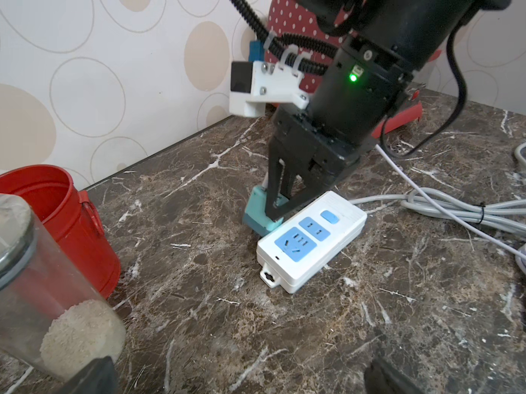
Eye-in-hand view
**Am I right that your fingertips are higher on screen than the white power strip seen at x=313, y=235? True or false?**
False

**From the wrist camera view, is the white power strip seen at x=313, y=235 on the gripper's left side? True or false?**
False

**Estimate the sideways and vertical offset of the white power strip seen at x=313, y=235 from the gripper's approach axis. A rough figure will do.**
Right: 0.08 m and down: 0.04 m

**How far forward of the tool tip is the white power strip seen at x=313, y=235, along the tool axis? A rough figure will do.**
0.18 m

